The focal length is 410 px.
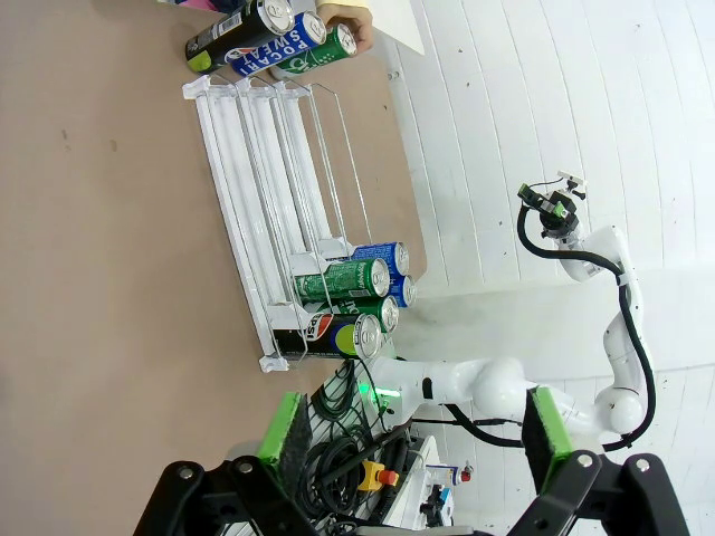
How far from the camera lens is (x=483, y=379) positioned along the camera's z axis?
2.958ft

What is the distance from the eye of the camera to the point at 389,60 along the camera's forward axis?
183.3cm

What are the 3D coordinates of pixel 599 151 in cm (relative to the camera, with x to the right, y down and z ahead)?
(109.2, -54.4, 153.2)

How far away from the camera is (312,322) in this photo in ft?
1.628

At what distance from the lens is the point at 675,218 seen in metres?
1.446

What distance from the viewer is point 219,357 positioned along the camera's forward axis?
1.498ft

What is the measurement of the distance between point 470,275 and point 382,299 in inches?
61.31

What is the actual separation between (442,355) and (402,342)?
24.1cm

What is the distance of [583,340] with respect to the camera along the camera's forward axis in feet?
5.765

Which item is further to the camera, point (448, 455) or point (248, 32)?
point (448, 455)

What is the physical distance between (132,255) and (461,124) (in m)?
1.740

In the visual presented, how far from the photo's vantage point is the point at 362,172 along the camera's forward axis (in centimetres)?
81.5

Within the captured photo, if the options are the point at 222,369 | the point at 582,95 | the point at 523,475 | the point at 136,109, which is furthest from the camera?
the point at 523,475

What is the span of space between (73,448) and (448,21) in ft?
6.699

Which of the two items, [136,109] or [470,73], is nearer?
[136,109]

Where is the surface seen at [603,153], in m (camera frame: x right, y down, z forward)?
(1.112, -0.534, 1.525)

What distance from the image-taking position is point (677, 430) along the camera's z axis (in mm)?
1705

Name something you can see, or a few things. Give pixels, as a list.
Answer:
- blue-and-white can [274, 47]
